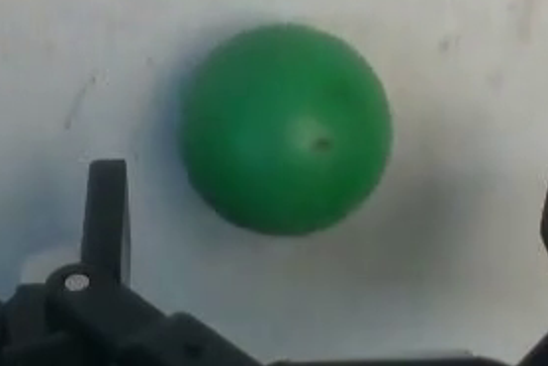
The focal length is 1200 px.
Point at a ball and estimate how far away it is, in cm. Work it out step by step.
Location: (285, 127)
Endpoints: (179, 128), (392, 128)
Span in the image = 392 - 179 = 213 px
Actual span: about 4.3 cm
Depth = focal length * actual span / span in the image = 1200 * 4.3 / 213 = 24.2 cm
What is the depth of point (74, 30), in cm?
25.6
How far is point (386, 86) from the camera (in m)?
0.266
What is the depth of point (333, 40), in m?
0.237
